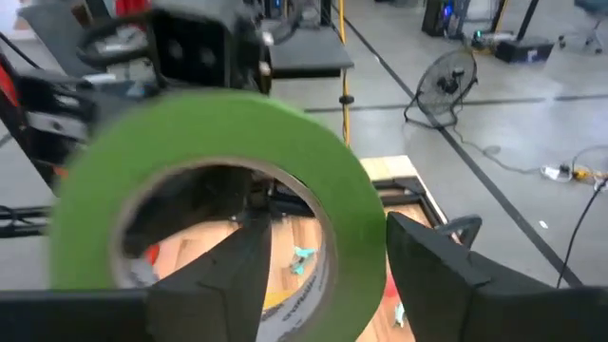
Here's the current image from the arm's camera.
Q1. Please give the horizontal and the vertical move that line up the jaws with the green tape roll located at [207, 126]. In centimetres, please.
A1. left: 4.0 centimetres, up: 3.5 centimetres

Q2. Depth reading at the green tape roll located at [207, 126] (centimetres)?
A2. 9.8 centimetres

